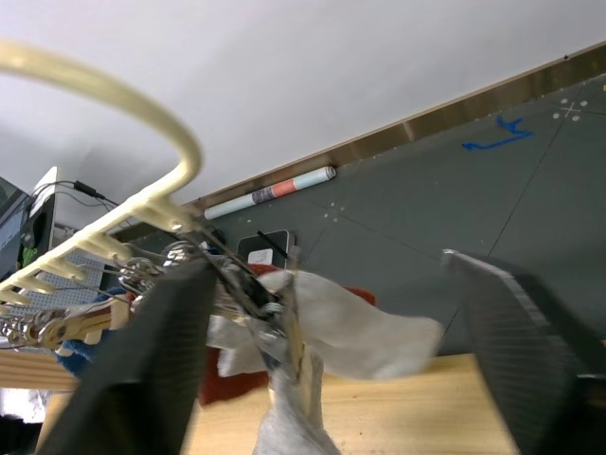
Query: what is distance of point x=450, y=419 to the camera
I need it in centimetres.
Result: around 26.2 centimetres
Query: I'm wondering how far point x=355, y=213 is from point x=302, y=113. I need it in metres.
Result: around 0.324 metres
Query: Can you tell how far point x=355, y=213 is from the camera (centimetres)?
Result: around 110.0 centimetres
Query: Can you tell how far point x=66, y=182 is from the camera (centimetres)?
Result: around 103.2 centimetres
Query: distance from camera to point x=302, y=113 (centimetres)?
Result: around 102.2 centimetres
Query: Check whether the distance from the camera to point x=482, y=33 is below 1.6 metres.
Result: yes
